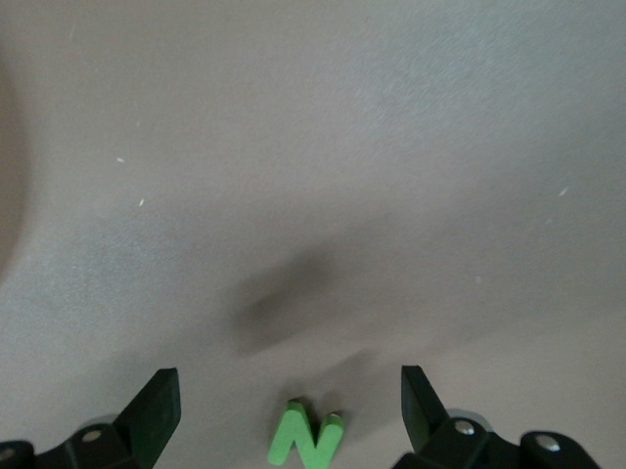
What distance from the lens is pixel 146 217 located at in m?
0.17

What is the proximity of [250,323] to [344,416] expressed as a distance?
0.216 ft

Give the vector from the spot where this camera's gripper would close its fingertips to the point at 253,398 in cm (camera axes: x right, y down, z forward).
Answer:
(-1.9, 2.0, 2.0)

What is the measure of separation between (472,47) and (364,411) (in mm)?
172

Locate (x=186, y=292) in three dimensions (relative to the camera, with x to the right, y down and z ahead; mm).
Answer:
(-60, 26, 175)

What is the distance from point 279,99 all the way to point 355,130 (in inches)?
1.37

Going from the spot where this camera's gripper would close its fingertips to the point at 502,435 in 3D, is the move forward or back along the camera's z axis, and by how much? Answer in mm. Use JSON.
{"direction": "forward", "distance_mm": 22}

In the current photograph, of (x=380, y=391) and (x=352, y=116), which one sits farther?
(x=380, y=391)

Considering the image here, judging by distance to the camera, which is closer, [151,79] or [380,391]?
[151,79]

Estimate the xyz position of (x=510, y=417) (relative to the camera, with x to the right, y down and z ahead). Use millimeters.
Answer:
(95, 89, 184)

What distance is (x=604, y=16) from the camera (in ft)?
0.50

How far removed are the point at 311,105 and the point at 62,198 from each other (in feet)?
0.39

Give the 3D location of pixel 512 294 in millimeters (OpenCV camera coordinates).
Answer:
(91, 27, 173)

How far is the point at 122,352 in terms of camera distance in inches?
7.12

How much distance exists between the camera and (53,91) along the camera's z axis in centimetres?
16.0

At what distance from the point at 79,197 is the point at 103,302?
4.9cm

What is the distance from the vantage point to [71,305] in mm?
177

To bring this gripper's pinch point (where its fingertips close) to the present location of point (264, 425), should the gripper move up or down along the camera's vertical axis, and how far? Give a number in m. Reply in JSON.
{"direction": "down", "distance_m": 0.034}

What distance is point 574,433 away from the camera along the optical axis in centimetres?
18.5

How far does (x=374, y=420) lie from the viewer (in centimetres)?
18.5

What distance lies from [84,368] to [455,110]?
210 mm

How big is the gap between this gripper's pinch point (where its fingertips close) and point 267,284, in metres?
0.04

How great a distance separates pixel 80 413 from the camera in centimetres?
18.7

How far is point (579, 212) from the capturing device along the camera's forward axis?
0.17 m
